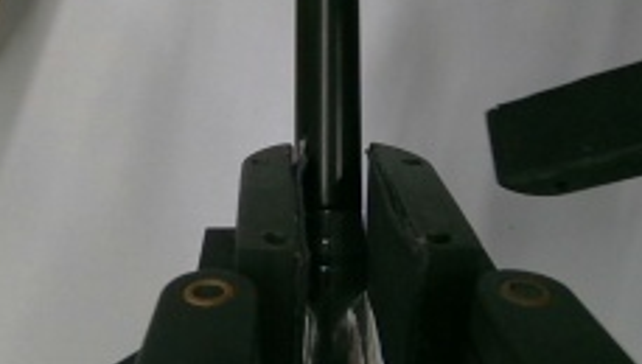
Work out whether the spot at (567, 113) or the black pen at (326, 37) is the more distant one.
My answer is the spot at (567, 113).
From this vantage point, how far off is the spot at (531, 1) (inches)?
Roughly 7.7 in.
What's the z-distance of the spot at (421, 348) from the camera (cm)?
Maybe 7.6 cm.
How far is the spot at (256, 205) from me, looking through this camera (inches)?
Around 3.2 in.
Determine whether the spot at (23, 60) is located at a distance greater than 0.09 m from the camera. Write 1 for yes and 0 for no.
1
